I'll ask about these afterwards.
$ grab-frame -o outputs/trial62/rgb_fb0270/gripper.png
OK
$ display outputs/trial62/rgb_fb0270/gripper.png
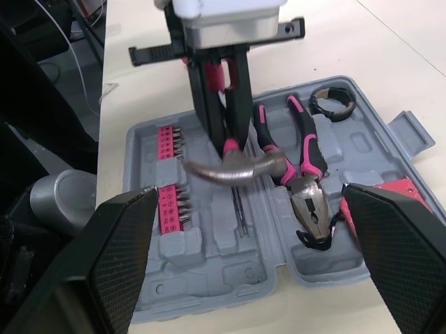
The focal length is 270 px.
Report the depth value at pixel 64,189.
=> Close to 354mm.
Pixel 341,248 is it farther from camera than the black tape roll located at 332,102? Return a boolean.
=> false
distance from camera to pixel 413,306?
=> Around 65mm.
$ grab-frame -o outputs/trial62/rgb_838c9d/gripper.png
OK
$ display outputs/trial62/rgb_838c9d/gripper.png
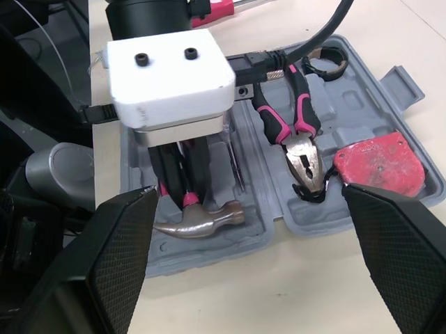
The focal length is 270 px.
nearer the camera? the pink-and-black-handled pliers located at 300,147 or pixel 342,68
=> The pink-and-black-handled pliers located at 300,147, it seems.
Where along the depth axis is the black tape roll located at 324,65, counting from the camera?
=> 279mm, roughly.
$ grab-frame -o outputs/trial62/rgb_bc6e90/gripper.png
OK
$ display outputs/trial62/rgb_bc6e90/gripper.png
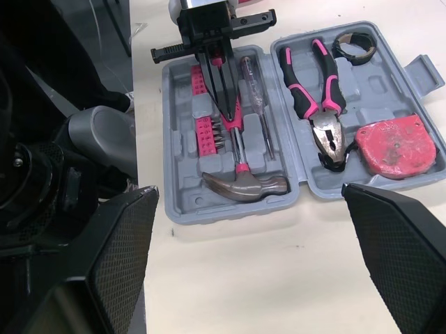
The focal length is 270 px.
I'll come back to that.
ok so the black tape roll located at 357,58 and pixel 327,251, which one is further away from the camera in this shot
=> The black tape roll located at 357,58.
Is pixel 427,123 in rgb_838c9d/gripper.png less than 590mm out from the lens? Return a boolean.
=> true
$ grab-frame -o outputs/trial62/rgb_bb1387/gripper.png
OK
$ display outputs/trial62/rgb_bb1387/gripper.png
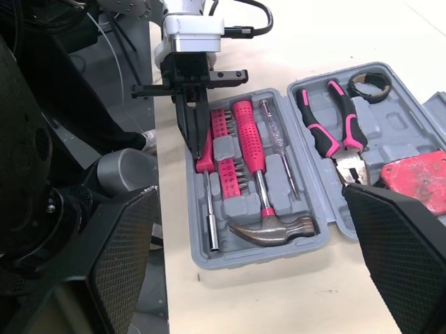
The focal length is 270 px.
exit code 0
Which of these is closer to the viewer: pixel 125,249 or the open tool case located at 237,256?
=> Pixel 125,249 is closer.
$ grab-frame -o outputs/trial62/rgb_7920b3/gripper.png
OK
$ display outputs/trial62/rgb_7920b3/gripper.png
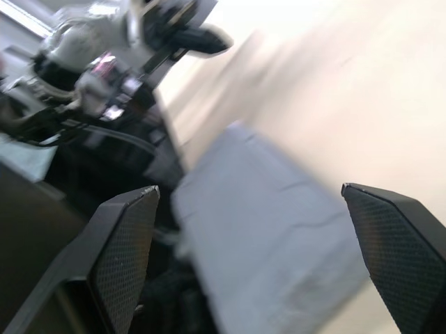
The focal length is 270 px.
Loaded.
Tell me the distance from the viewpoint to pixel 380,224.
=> It's about 76mm away.
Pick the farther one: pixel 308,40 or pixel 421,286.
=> Pixel 308,40, by depth.
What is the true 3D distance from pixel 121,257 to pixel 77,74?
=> 367mm or so.
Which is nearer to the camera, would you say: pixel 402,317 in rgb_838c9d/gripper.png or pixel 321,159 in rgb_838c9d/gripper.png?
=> That's pixel 402,317 in rgb_838c9d/gripper.png.
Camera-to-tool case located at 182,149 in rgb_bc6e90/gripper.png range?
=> Its depth is about 276mm.
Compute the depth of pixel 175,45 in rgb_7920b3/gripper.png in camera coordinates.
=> 327mm.
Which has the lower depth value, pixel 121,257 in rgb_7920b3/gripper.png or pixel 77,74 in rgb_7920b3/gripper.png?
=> Closer: pixel 121,257 in rgb_7920b3/gripper.png
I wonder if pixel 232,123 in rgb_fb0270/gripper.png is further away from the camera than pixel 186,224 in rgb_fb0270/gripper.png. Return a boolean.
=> false
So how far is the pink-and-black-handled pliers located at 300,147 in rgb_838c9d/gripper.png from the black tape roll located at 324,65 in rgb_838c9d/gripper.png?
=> Straight line: 108mm.
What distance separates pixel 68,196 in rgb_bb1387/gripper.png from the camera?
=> Close to 307mm.
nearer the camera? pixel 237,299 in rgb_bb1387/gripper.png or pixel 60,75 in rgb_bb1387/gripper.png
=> It looks like pixel 237,299 in rgb_bb1387/gripper.png is nearer.
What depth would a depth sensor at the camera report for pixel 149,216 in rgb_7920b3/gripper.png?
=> It's roughly 89mm from the lens.
